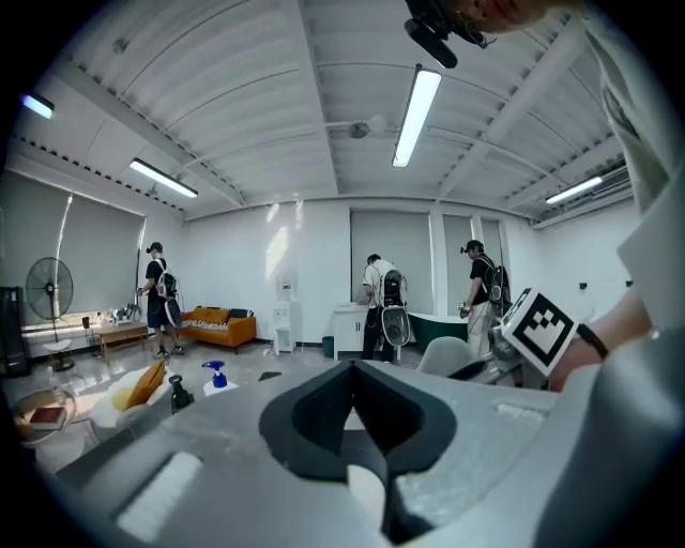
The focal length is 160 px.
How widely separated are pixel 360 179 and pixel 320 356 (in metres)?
2.880

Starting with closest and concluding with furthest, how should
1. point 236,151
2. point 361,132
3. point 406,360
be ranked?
point 361,132 → point 236,151 → point 406,360

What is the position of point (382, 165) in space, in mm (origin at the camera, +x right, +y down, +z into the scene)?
(534, -1582, 2003)

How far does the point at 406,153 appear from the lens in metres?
1.407

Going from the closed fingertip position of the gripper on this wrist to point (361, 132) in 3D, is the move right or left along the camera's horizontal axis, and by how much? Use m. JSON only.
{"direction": "right", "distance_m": 0.137}

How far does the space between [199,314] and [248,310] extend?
1100mm

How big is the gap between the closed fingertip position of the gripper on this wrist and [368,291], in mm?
1970

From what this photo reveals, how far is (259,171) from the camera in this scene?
2019mm

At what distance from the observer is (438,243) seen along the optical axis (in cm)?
266.1

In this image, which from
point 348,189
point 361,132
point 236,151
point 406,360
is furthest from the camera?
point 348,189

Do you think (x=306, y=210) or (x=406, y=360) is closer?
(x=406, y=360)

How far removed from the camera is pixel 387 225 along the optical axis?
2811 millimetres

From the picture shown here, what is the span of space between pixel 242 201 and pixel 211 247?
1.216m

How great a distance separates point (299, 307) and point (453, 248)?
9.990ft

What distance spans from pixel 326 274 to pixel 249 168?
6.778 feet

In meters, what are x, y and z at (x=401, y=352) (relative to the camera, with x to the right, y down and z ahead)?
(0.919, 1.235, 2.394)

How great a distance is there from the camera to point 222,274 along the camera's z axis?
9.085 feet

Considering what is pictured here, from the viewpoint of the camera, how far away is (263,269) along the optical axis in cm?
274.4

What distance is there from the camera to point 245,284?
2.752 m

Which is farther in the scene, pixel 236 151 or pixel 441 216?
pixel 441 216

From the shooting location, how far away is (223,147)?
4.601 ft

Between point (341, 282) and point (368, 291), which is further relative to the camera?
point (341, 282)

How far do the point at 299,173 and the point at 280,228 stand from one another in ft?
3.332

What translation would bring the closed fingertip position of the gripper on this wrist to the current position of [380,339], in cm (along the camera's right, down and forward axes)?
(52.0, 89.4, 217.8)

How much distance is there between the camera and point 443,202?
2651 mm

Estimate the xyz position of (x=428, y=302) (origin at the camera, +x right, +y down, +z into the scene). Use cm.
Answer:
(152.0, 47.3, 273.1)

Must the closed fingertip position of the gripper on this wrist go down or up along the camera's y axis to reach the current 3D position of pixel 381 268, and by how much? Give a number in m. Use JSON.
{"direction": "up", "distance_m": 0.157}
